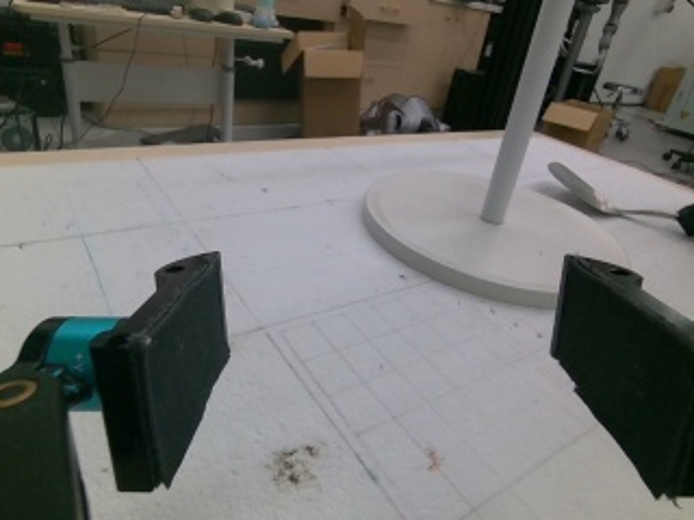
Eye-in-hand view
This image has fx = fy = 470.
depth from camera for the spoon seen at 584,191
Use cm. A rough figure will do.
The depth is 48 cm.
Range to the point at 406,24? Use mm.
Maybe 3062 mm.
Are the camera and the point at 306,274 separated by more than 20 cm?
yep
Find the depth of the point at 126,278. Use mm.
Maybe 265 mm.
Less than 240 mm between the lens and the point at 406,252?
nope
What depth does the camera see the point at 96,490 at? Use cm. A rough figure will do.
Depth: 16 cm.
